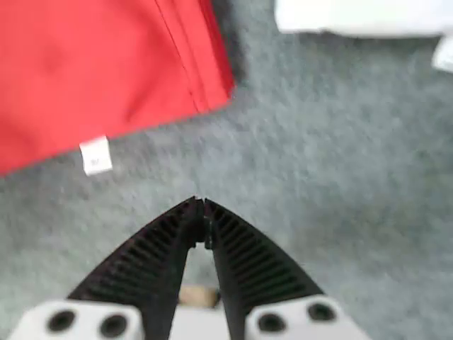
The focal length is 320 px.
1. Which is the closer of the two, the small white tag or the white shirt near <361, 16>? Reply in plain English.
The white shirt is the nearer one.
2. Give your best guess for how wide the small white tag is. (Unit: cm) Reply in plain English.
roughly 1.8 centimeters
